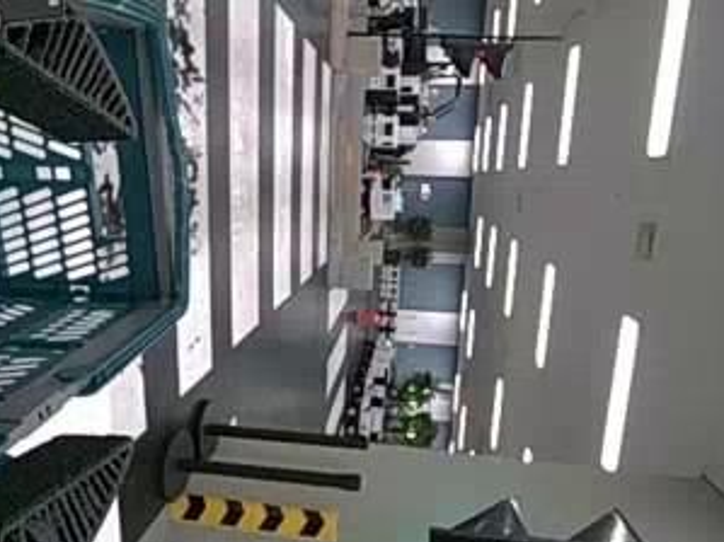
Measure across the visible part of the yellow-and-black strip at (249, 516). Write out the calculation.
Physical span ~ 78.9 cm
Edges: (173, 507), (338, 528)
Apparent span = sqrt((338 - 173)**2 + (528 - 507)**2) = 166 px
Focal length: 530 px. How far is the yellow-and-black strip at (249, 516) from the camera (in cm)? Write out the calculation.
Distance from the camera = focal length * physical span / apparent span = 530 * 78.9 / 166 = 251.9 cm
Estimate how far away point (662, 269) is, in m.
3.437
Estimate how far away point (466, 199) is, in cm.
1300.7
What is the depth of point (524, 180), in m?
7.912
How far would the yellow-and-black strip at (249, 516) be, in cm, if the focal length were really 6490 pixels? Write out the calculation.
Distance from the camera = focal length * physical span / apparent span = 6490 * 78.9 / 166 = 3084.7 cm
